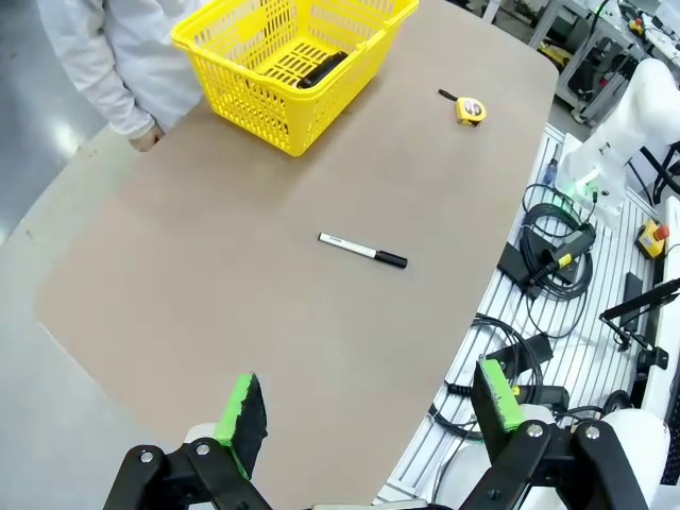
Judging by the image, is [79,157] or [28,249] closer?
[28,249]

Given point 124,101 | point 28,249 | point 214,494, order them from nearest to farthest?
point 214,494
point 124,101
point 28,249

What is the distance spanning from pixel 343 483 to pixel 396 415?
0.389ft

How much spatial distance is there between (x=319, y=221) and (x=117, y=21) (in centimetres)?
52.7

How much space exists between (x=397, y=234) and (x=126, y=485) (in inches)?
21.14

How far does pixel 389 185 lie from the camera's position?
24.43 inches

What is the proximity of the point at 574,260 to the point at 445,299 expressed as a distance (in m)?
0.44

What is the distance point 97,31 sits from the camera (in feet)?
1.68

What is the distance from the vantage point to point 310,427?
47.4cm

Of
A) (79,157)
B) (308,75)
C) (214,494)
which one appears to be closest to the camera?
(214,494)

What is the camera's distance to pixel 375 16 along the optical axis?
0.61 metres

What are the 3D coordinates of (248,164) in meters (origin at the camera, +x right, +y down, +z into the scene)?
(-0.147, -0.154, 0.604)

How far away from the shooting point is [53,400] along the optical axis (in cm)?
115.5

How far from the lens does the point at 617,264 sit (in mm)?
808

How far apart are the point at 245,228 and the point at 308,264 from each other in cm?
10.8

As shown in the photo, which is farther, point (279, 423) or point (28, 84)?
point (28, 84)

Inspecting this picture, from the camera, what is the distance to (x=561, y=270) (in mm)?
758

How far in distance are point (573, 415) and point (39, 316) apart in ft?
3.15

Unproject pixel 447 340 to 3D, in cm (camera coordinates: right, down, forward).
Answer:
(16.1, 11.9, 54.0)

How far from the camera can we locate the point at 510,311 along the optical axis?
28.69 inches

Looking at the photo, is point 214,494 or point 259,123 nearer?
point 214,494

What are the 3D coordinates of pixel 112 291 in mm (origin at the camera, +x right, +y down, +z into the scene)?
(-335, 49, 502)

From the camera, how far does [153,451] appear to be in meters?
0.10
